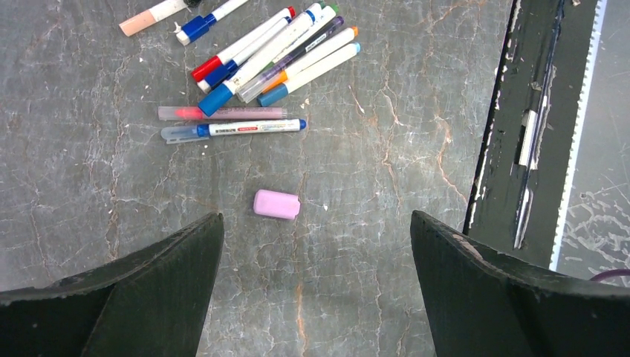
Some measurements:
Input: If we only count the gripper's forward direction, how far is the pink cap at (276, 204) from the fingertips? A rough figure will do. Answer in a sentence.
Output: It's 4 inches.
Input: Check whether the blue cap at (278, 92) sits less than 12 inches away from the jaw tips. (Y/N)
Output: Y
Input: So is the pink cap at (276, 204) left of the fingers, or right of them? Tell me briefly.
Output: From what I can see, left.
